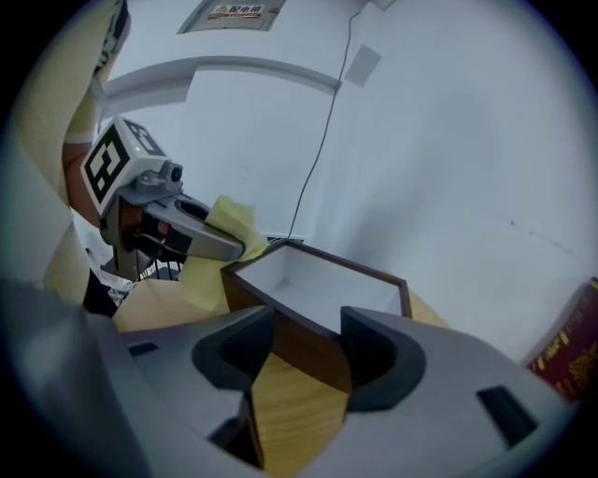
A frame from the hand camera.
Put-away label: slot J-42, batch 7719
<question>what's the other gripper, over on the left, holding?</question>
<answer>a yellow cloth</answer>
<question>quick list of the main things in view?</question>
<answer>open brown box, yellow cloth, two grippers, marker cube, cable, red and gold item</answer>
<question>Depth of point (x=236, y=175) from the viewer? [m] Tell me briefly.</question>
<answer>Estimated at 0.557 m.</answer>
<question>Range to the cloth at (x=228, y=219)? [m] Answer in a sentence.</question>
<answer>The camera is 0.129 m from the cloth at (x=228, y=219).</answer>
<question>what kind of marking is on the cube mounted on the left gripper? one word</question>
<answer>ArUco</answer>
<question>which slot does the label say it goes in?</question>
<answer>J-42</answer>
